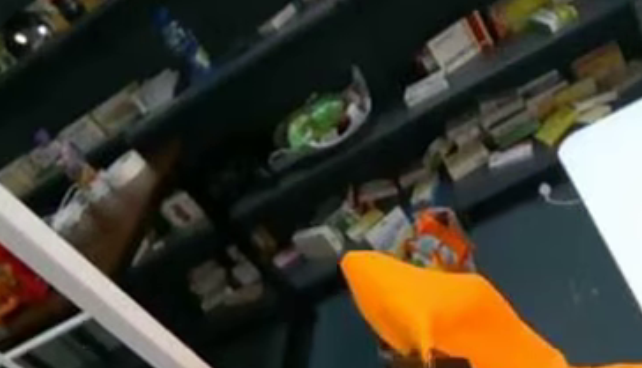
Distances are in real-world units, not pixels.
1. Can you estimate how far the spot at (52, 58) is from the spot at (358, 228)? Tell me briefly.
roughly 3.6 feet
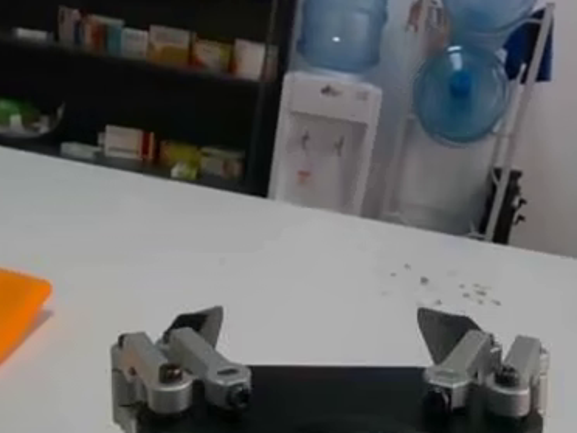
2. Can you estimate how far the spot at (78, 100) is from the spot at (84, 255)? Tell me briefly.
roughly 5.6 feet
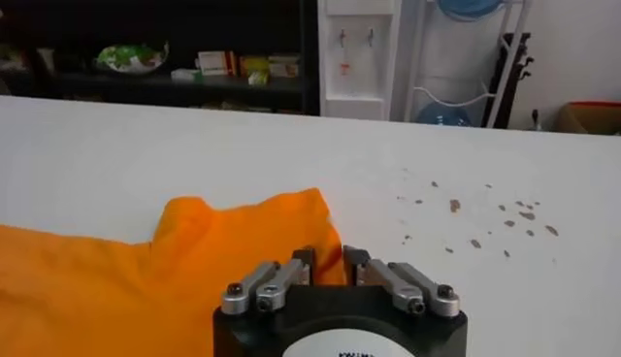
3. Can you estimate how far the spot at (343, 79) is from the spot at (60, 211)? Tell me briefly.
roughly 3.9 feet
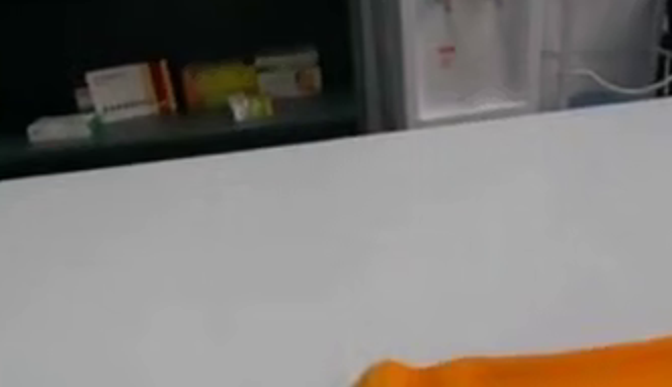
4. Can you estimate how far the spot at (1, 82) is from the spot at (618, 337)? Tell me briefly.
roughly 5.5 feet
